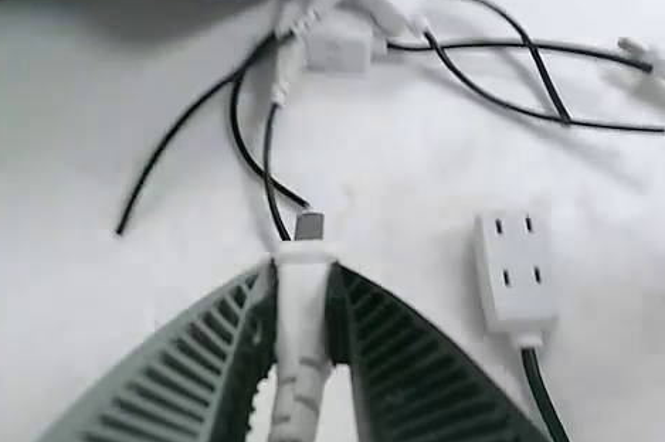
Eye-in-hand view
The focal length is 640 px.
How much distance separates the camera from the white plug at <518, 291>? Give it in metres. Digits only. 0.236
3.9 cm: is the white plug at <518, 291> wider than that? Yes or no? No.
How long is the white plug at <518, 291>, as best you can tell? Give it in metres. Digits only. 0.049
